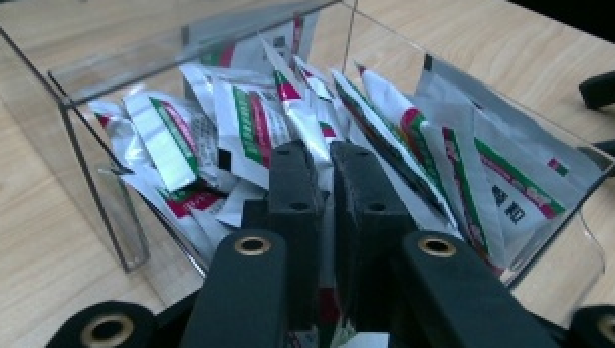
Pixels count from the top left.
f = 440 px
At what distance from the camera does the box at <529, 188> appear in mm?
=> 168 millimetres.
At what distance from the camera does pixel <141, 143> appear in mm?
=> 166 millimetres.
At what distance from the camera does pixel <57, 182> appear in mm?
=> 256 millimetres.
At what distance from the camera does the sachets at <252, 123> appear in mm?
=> 158 millimetres.
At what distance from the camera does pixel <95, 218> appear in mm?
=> 208 millimetres.
